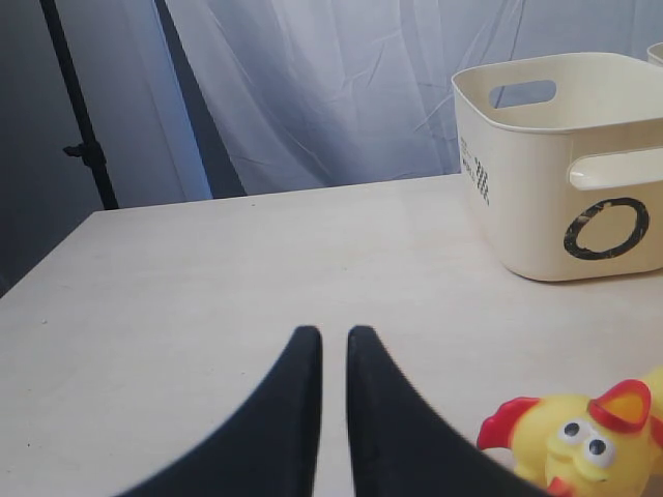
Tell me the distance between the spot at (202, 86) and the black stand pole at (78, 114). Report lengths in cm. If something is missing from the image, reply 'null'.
About 22 cm
